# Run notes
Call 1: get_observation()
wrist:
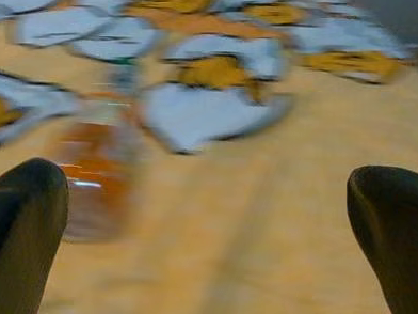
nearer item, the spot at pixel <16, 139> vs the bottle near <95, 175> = bottle near <95, 175>
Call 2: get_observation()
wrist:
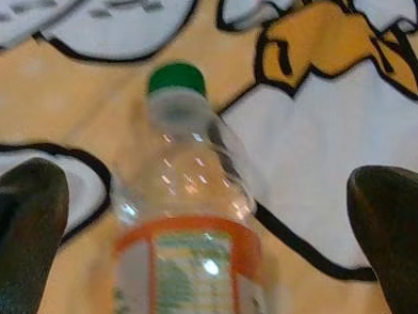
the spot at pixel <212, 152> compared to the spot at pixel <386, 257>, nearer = spot at pixel <386, 257>
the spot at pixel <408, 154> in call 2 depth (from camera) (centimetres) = 19.7
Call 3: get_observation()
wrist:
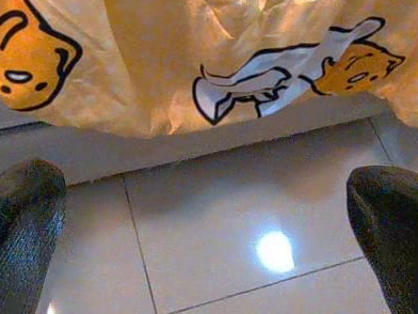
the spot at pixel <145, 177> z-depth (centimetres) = 79.9
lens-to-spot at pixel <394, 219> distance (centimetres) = 8.7
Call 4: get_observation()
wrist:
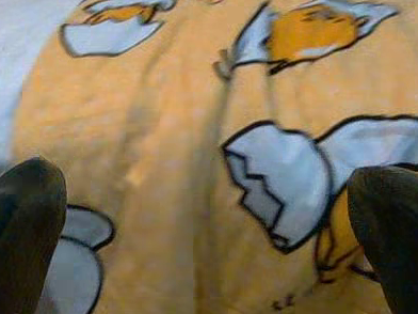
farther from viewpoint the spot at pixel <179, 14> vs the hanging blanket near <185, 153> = spot at pixel <179, 14>
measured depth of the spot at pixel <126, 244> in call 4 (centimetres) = 42.9
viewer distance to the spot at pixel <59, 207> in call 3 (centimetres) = 9.8
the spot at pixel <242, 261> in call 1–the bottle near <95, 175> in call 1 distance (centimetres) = 9.9
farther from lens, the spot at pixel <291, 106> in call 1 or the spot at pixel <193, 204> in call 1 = spot at pixel <291, 106> in call 1
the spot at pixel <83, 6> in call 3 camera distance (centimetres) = 33.8
